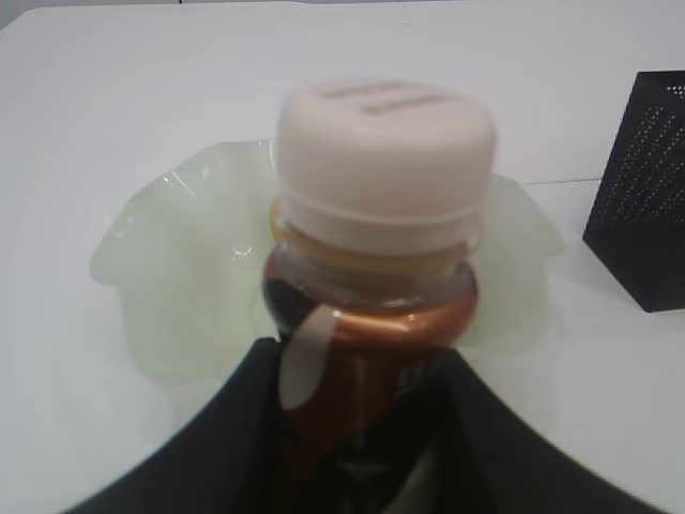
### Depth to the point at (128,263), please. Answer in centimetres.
approximately 25 centimetres

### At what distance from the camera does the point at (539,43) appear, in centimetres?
approximately 70 centimetres

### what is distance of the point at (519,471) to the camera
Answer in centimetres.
approximately 7 centimetres

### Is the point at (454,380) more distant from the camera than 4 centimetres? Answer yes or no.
yes

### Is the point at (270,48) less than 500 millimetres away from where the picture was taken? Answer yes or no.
no

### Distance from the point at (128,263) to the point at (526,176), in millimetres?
approximately 308 millimetres

